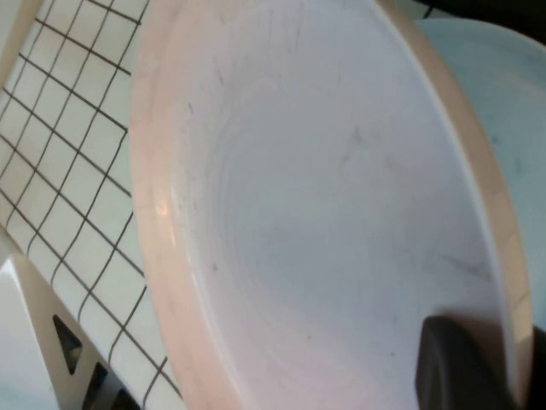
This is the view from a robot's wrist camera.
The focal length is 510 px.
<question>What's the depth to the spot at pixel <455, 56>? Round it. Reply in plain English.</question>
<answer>It's about 25 cm away.</answer>
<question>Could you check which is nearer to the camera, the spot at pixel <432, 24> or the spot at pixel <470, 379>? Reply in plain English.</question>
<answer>Should be the spot at pixel <470, 379>.</answer>
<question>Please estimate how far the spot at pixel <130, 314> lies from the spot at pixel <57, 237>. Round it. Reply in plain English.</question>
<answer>Approximately 11 cm.</answer>
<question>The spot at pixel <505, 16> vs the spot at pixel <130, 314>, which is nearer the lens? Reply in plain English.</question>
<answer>The spot at pixel <505, 16>.</answer>
